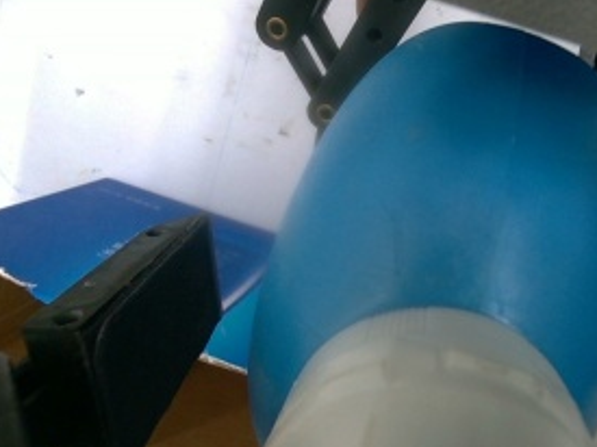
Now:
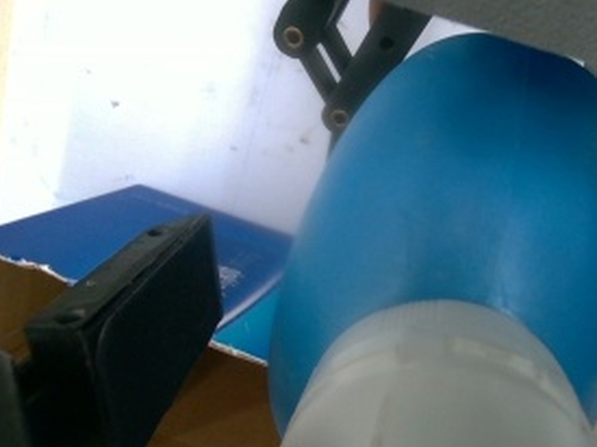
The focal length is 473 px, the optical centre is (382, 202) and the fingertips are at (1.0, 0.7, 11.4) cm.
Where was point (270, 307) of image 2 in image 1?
[248, 311]
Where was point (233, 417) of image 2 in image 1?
[211, 424]
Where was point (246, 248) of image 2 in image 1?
[223, 246]
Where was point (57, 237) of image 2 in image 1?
[15, 236]
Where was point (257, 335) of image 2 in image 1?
[235, 341]
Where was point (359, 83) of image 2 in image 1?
[345, 76]
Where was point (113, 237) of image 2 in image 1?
[79, 236]
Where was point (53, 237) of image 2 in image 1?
[11, 236]
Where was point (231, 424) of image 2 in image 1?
[208, 431]
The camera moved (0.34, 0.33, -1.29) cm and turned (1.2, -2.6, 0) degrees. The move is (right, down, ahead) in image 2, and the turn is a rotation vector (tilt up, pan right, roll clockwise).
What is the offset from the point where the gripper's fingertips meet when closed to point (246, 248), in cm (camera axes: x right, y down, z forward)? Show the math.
In image 1: (223, 246)
Lens distortion: small
With the camera's turn undone = (223, 246) rotated by (-1.2, 2.6, 0) degrees = (246, 255)
Disparity in y = 255 - 248 = 7 px, too small to triangulate
Depth by eye: about 33.8 cm
Right of the camera = (x - centre x) * depth / focal length = (246 - 382) * 33.8 / 473 = -9.7 cm
Down from the camera = (y - centre y) * depth / focal length = (248 - 202) * 33.8 / 473 = 3.3 cm
From the fingertips = (right, down, depth) - fingertips = (-9.7, 3.3, 33.8) - (1.0, 0.7, 11.4) = (-10.7, 2.6, 22.4) cm
Would the fingertips close on that exact spot? no
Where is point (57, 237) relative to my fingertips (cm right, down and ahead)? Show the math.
In image 1: (15, 236)
Lens distortion: small
With the camera's turn undone = (15, 236) rotated by (-1.2, 2.6, 0) degrees = (48, 245)
Disparity in x = 48 - 57 = -9 px, too small to triangulate
Depth by eye: about 26.7 cm
Right of the camera: about -18.6 cm
Down from the camera: about 2.0 cm
From the fingertips = (right, down, depth) - fingertips = (-18.6, 2.0, 26.7) - (1.0, 0.7, 11.4) = (-19.6, 1.3, 15.3) cm
Would the fingertips close on that exact spot? no
